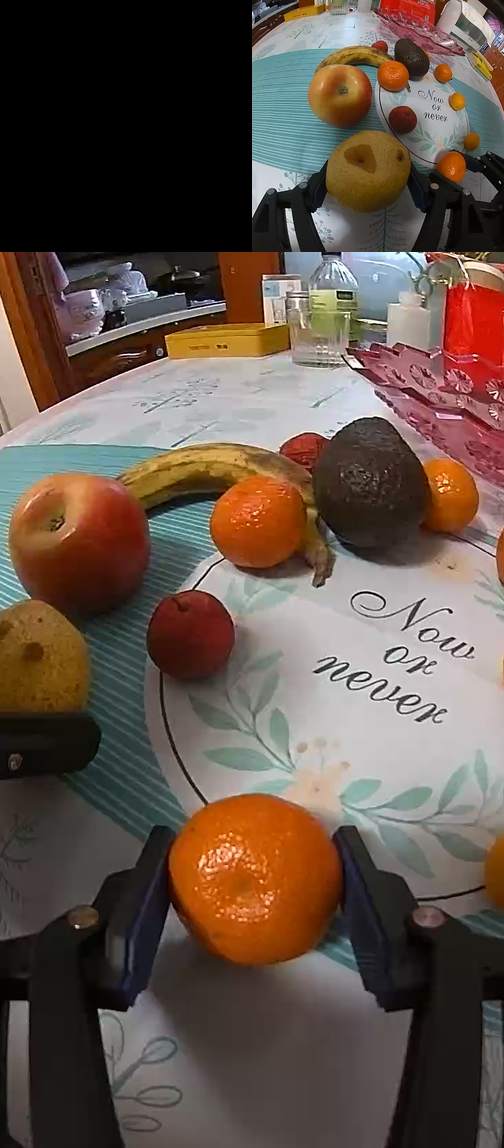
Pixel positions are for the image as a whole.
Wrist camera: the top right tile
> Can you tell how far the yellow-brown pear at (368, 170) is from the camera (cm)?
About 7.3 cm
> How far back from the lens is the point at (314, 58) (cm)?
About 17.3 cm
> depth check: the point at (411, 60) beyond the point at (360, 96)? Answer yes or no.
Yes
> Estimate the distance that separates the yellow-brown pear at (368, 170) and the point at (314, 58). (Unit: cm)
About 21.6 cm
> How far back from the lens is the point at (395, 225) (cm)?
About 10.5 cm
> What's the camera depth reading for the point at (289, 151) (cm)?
About 11.0 cm
